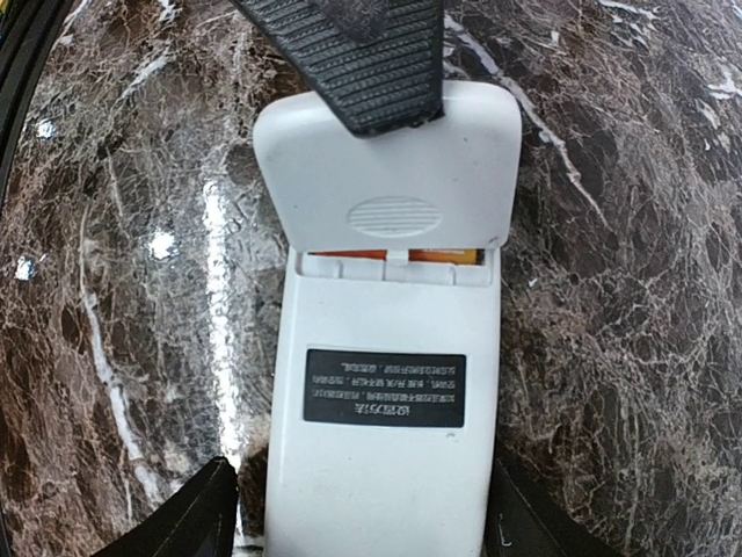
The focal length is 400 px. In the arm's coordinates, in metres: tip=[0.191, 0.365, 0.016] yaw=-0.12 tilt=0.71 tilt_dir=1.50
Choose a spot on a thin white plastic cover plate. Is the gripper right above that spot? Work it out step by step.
Thin white plastic cover plate: pixel (431, 186)
Going straight down, the gripper lands at: (361, 481)
Error right in the image ≈ 0.015 m
Error up in the image ≈ 0.061 m
Image right, in the arm's axes = (cos(yaw), sin(yaw)) = (cos(-0.12), sin(-0.12)) = (0.993, -0.120)
Image up, in the arm's axes = (-sin(yaw), cos(yaw)) = (0.120, 0.993)
Move = error right · image right + error up · image up = 0.015 · (0.993, -0.120) + 0.061 · (0.120, 0.993) = (0.022, 0.059) m
Target = tip + move = (0.191, 0.365) + (0.022, 0.059) = (0.213, 0.424) m
Distance to move = √(0.022² + 0.059²) = 0.063 m
Lined up (within 0.02 m)? 0.063 ≥ 0.02, so no
